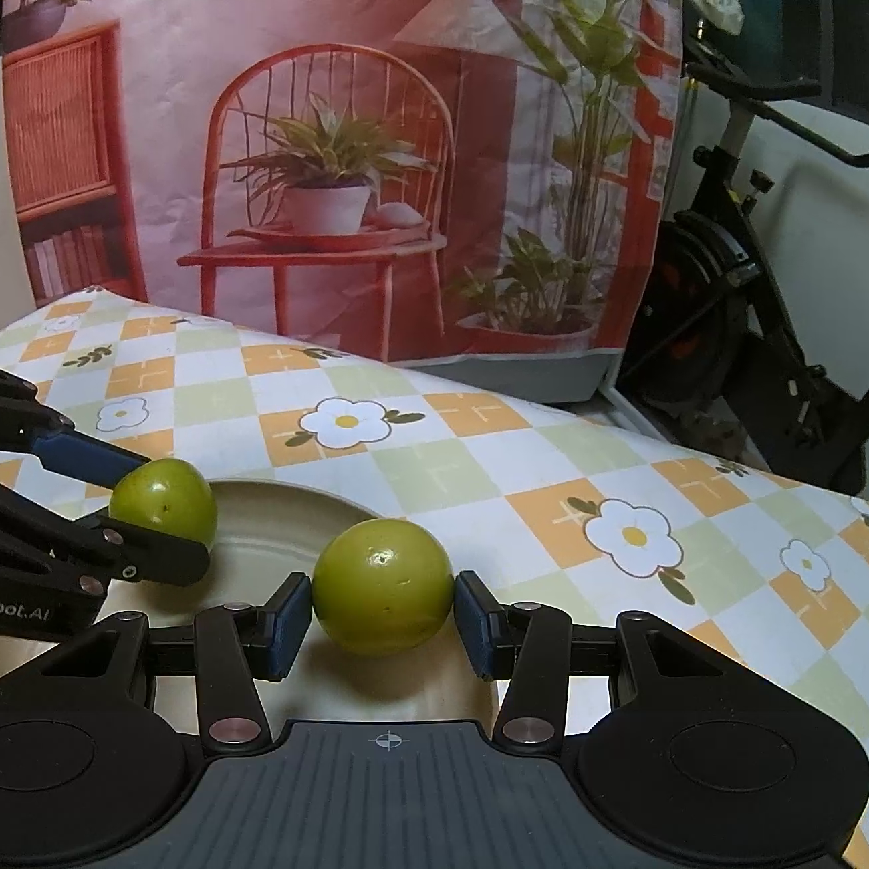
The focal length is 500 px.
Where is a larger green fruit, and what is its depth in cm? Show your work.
Location: (381, 580)
Opposite edges: (382, 519), (382, 655)
Size in pixels = 655 - 519 = 136 px
Real size ≈ 3.9 cm
Depth = focal length * real size / size in pixels = 500 * 3.9 / 136 = 14.3 cm
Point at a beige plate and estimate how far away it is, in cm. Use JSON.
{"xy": [273, 529], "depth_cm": 21.4}
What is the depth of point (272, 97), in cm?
59.4
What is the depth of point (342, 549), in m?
0.139
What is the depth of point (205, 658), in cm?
7.7
